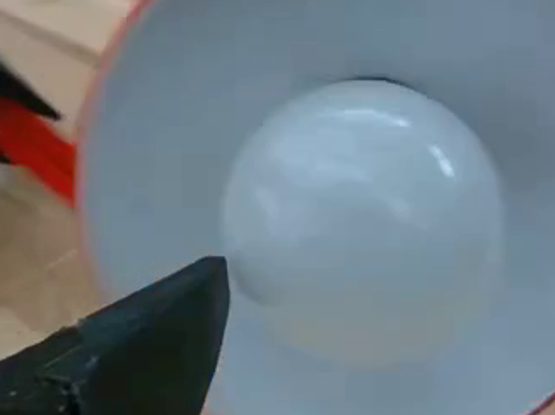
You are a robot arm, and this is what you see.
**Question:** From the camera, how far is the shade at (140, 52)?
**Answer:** Roughly 12.5 centimetres.

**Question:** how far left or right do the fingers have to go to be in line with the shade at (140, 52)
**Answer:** I'd say 6.0 centimetres left.

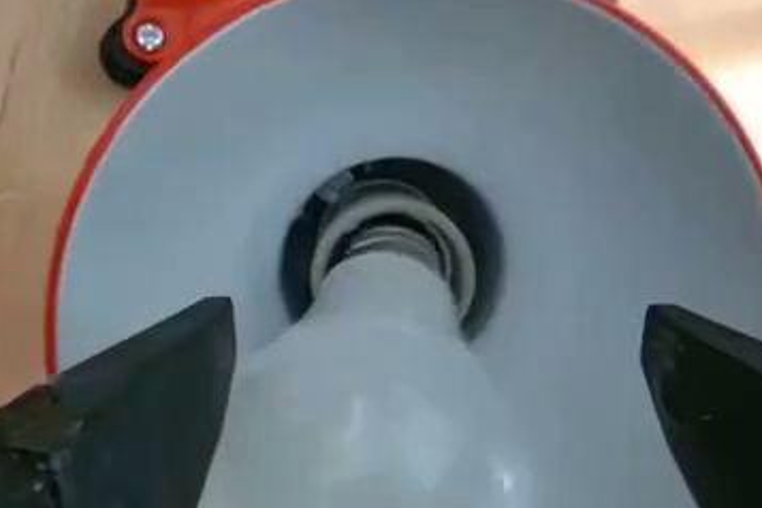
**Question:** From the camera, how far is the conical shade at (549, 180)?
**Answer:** Roughly 15.1 centimetres.

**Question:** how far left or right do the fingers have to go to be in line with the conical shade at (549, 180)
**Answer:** I'd say 2.6 centimetres right.

